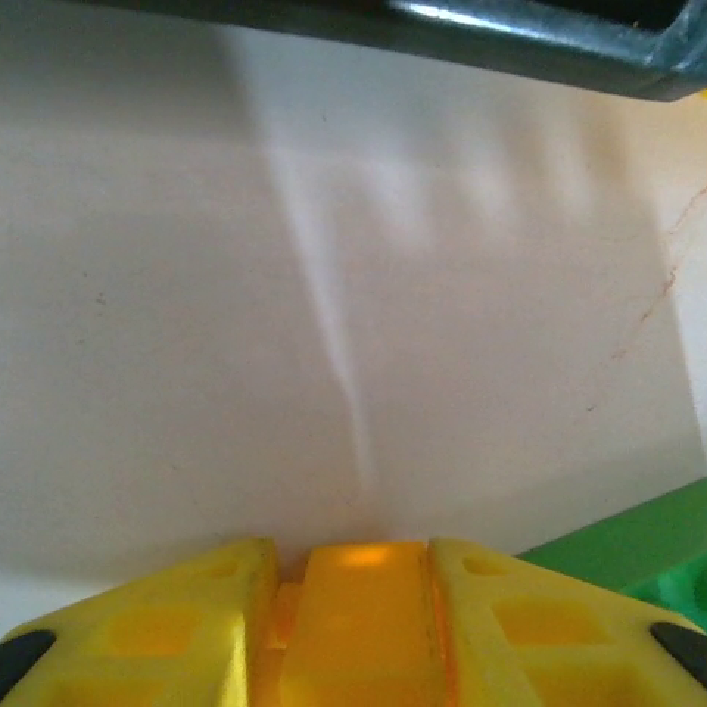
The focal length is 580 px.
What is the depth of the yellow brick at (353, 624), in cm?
7.7
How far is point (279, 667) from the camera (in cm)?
7.9
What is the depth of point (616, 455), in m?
0.117
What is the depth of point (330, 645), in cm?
7.3
